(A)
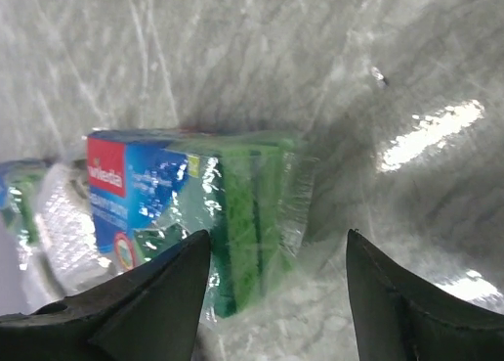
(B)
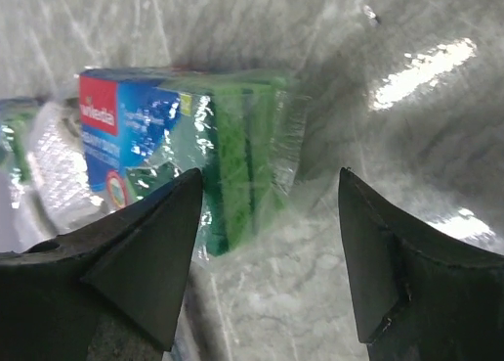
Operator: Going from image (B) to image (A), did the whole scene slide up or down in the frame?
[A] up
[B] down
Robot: B
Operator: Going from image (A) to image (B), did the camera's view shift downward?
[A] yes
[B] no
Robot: A
